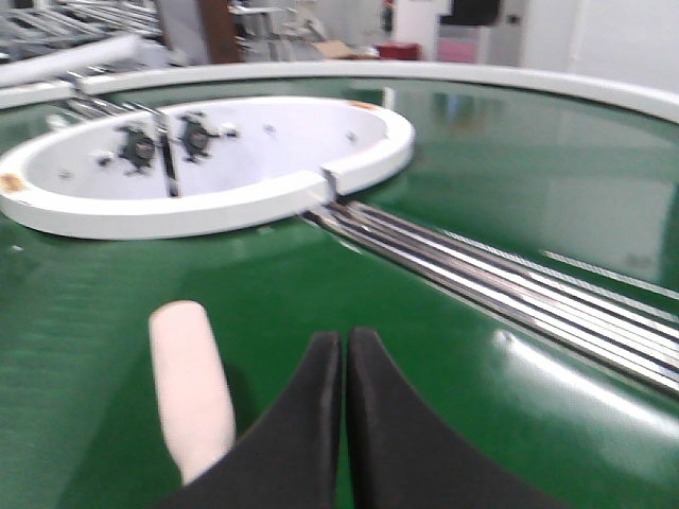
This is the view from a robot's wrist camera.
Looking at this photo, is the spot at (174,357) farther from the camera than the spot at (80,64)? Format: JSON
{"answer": false}
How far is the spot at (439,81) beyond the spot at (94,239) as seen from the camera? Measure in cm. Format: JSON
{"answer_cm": 86.3}
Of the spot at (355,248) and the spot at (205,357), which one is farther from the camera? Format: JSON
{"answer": "spot at (355,248)"}
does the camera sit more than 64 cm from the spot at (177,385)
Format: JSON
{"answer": false}
